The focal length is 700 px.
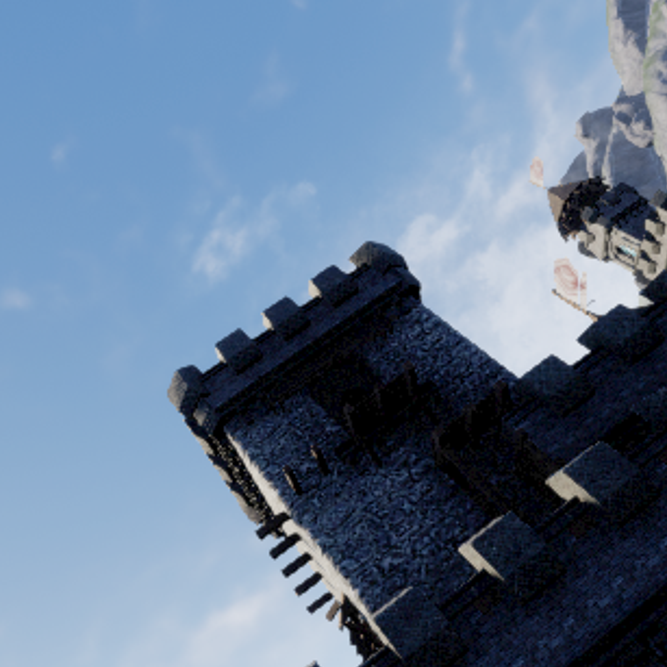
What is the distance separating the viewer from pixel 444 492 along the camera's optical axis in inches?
938

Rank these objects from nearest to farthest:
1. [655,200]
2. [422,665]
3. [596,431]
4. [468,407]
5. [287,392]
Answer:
[422,665]
[596,431]
[468,407]
[287,392]
[655,200]

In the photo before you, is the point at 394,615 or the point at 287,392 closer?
the point at 394,615

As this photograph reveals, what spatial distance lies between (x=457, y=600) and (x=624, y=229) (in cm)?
7228

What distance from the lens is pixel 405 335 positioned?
2890 cm

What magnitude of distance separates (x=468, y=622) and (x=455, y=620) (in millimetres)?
301

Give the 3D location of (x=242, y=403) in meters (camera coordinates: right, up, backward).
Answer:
(-3.72, -2.93, -27.82)

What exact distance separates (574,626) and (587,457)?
4202 millimetres

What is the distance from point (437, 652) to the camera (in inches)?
597

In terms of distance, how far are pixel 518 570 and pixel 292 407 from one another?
1332cm

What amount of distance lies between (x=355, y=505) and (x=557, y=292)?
3033cm

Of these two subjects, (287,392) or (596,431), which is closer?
(596,431)

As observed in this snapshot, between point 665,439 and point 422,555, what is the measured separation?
839 cm

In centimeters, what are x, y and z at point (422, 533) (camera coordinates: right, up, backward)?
(297, -679, -2295)

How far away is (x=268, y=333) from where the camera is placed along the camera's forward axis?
30.0 metres

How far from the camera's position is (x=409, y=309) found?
29584mm

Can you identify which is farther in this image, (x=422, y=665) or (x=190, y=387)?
(x=190, y=387)

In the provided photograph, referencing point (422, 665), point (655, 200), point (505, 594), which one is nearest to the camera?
point (422, 665)

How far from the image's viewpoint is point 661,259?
7306 cm

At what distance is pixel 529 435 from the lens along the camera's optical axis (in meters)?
22.0

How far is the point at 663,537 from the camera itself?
53.7 feet

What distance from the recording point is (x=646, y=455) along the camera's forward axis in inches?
702

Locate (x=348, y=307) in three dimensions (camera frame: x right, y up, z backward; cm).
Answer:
(59, 94, -2998)
